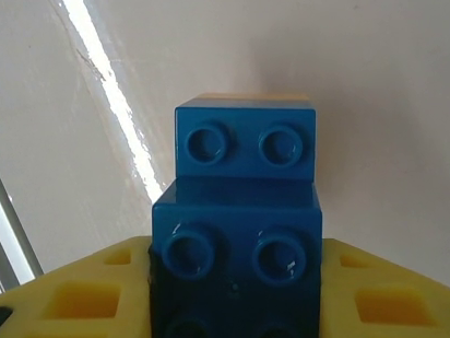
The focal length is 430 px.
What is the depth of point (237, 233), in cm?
7.7
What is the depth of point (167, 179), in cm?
17.8
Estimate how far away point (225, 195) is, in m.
0.082
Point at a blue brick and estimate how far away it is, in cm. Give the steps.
Location: (236, 139)
Edges: (176, 136), (315, 141)
Size in the image = sqrt((315 - 176)**2 + (141 - 136)**2) = 139 px
Actual size ~ 3.0 cm
Distance = focal length * actual size / size in the image = 430 * 3.0 / 139 = 9.3 cm
